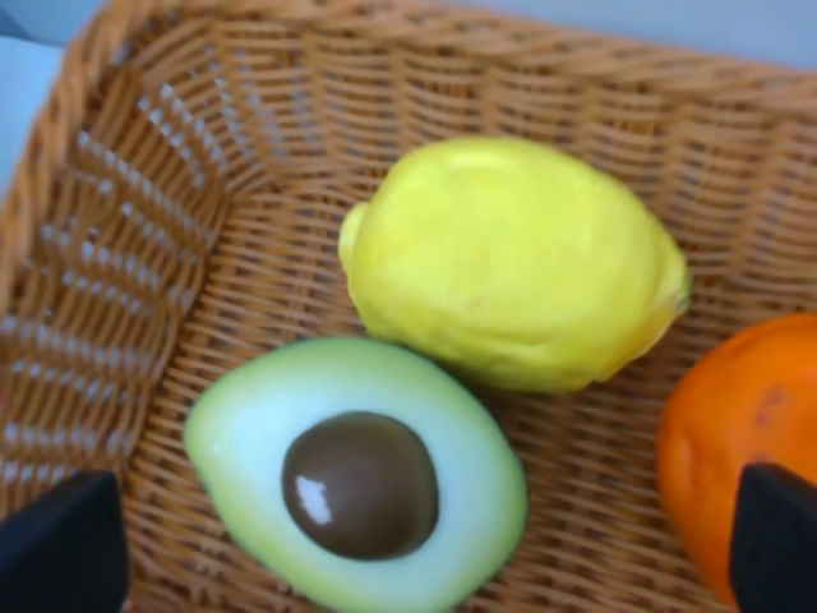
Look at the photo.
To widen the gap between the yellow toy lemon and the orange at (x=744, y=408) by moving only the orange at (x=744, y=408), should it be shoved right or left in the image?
right
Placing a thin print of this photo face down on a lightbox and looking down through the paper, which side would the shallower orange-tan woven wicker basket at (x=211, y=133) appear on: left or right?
right
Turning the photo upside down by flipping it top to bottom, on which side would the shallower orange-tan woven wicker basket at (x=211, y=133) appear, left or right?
left
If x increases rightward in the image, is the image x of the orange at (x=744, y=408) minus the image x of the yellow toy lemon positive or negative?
positive
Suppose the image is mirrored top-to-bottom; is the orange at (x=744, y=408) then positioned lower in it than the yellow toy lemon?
no
